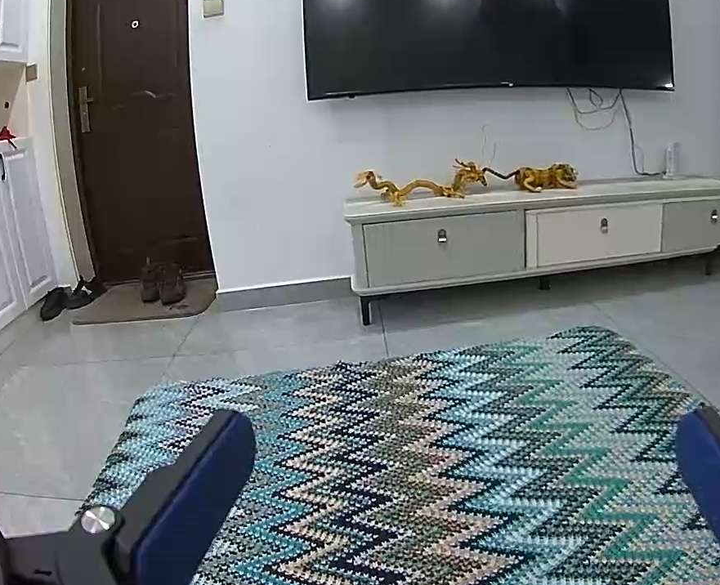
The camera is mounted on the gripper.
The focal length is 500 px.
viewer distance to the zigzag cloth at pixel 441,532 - 0.3 m.
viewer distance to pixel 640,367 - 0.5 m.
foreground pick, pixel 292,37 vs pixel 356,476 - Pixel 356,476.
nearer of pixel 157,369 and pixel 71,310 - Pixel 157,369.
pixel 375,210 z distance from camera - 1.8 m.
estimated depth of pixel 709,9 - 1.7 m.
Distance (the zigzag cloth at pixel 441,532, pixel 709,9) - 2.5 m.
